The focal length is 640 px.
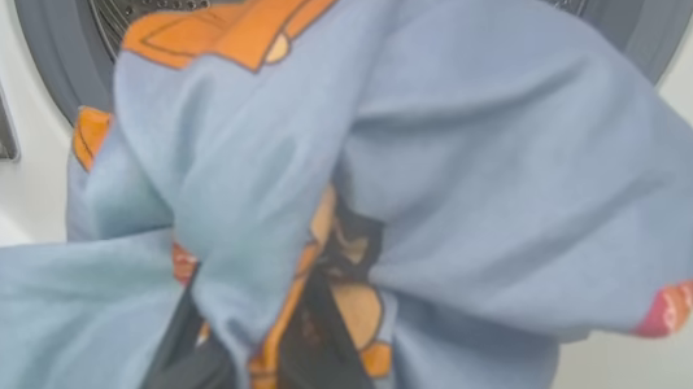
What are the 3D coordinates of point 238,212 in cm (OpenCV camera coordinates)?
(-1.4, 0.2, 8.1)

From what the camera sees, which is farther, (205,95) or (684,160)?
(684,160)

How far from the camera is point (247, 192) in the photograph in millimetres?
81

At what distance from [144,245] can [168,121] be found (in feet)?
0.07

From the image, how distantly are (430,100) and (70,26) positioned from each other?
0.864 feet

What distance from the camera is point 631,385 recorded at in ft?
1.54

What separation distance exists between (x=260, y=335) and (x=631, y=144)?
62 millimetres

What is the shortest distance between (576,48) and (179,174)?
62mm

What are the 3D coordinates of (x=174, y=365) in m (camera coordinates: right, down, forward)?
(-0.021, 0.020, 0.076)

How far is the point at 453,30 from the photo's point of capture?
9.3cm

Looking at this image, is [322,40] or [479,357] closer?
[322,40]

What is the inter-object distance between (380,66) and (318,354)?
0.130 ft

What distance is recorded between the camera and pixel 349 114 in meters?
0.08

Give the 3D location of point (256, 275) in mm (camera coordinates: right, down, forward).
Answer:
(-12, 10, 82)

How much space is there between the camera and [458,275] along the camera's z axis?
0.10m

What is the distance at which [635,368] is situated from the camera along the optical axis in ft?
1.51

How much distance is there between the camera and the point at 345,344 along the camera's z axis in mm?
83

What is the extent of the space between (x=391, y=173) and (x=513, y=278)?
24 mm

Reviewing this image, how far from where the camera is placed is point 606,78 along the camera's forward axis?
99mm

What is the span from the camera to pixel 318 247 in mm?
87
